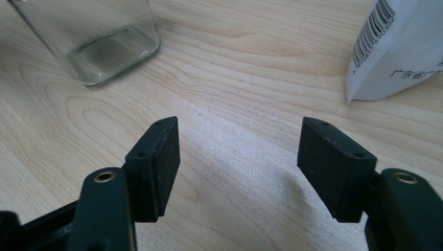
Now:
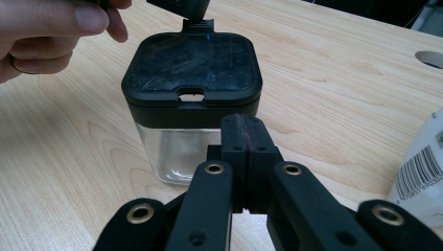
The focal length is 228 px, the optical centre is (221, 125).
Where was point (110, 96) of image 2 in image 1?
hidden
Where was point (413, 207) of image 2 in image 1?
[367, 69]
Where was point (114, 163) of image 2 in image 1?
[48, 96]
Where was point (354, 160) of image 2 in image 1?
[313, 49]
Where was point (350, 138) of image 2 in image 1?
[309, 30]
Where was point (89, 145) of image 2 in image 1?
[21, 85]
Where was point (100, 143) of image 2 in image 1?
[33, 81]
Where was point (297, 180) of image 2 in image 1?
on the gripper
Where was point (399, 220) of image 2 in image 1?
on the gripper
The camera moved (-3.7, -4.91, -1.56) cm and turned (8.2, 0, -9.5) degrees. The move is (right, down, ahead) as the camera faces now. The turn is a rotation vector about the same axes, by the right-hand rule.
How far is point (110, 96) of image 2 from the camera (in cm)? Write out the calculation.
Match in image 1: hidden, so can't triangulate
Depth ≈ 24.5 cm
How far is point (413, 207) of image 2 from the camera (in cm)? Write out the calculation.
Match in image 1: (367, 69)
Lens distortion: small
With the camera's turn undone = (367, 69) rotated by (-8.2, 0, 9.5) degrees = (369, 127)
Disparity in y = 127 - 207 = -80 px
Pixels from centre = 127 - 125 = 2 px
Depth = (focal length · move down - pixels from centre · move ahead) / disparity = (228 · (-4.91) - 2 · (-1.56)) / (-80) = (-1119.48 - (-3.12)) / (-80) = -1116.36 / (-80) = 14.0 cm
